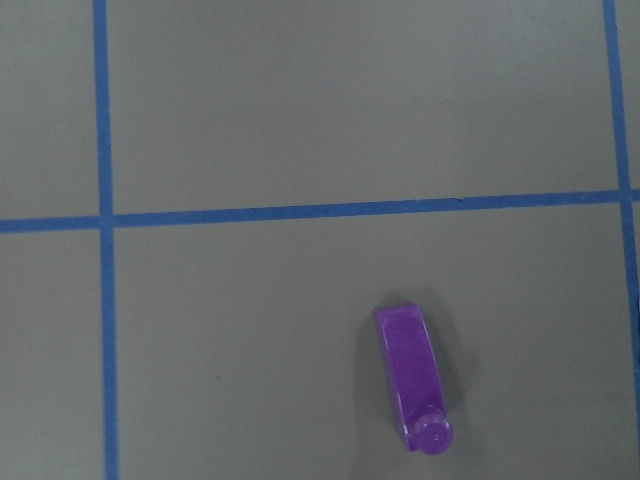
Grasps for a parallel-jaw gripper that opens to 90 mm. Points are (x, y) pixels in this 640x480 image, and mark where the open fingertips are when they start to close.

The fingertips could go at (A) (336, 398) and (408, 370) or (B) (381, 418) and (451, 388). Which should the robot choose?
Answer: B

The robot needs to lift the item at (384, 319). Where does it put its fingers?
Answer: [[372, 380], [446, 364]]

